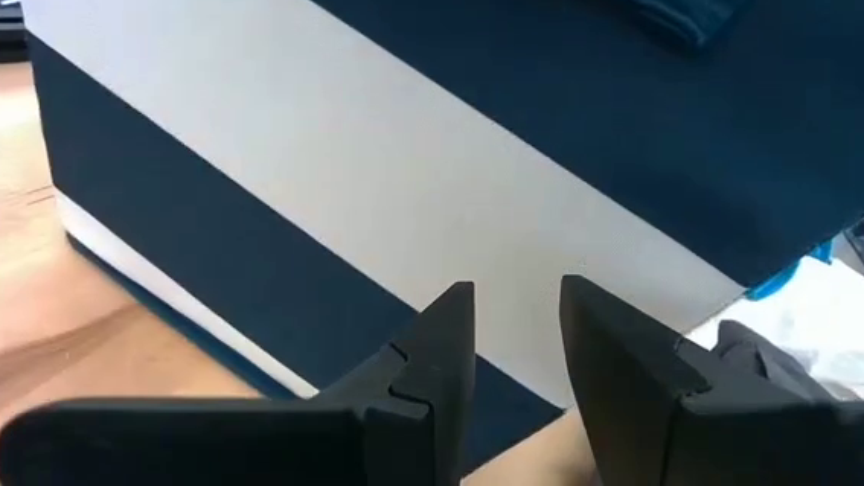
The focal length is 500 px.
How far to go forward till I'm level with the grey garment at 744,349? ~0.104 meters
I need to center on the grey garment at 744,349. Shift left or right? Right
